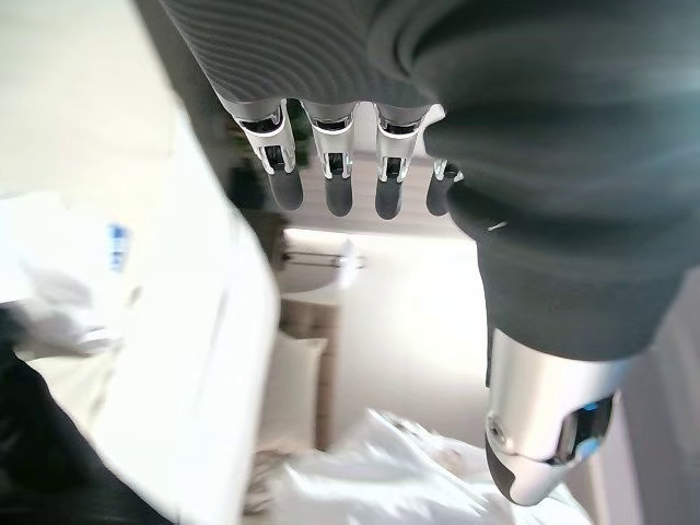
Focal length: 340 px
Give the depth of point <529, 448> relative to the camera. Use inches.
approximately 2.9 inches
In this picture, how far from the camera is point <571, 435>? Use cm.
approximately 6.9 centimeters
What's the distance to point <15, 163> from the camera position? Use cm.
approximately 38.7 centimeters
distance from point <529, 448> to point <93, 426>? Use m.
approximately 0.649 meters
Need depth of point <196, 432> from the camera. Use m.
approximately 0.874 meters
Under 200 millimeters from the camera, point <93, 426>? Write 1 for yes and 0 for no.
0
